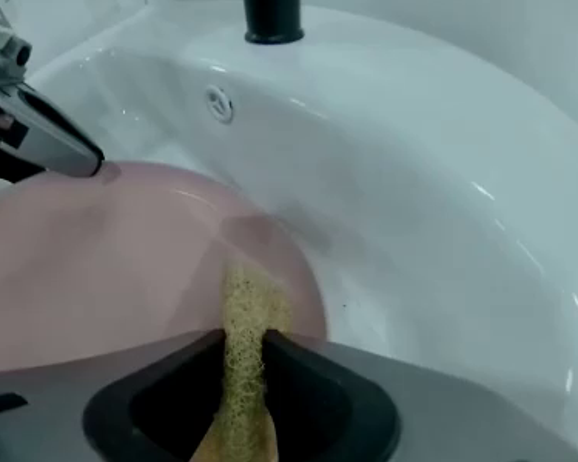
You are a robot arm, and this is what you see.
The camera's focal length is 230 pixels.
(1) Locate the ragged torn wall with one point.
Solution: ragged torn wall not found
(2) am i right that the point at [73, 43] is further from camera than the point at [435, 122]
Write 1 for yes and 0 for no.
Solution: 1
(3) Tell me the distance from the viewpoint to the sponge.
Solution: 111 mm
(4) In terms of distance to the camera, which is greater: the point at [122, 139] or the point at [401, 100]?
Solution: the point at [122, 139]
